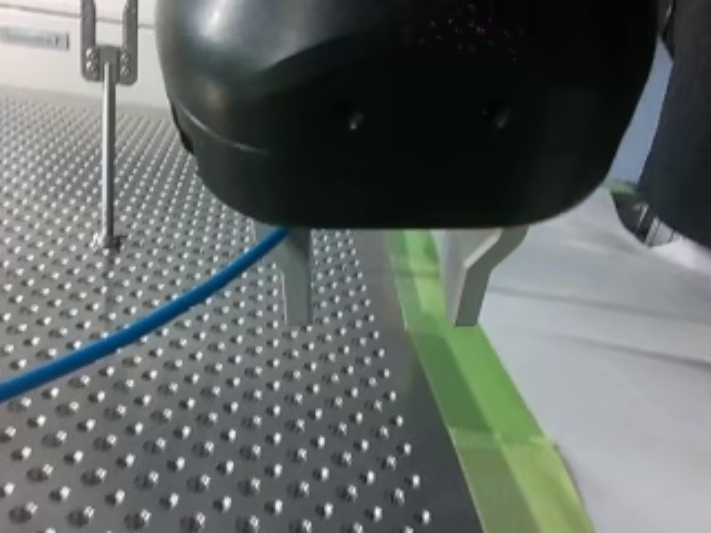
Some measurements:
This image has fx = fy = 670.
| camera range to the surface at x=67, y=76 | 47.0 inches |
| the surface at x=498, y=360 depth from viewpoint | 15.6 inches |
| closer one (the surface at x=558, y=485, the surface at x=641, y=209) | The surface at x=558, y=485 |
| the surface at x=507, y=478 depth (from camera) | 11.9 inches |
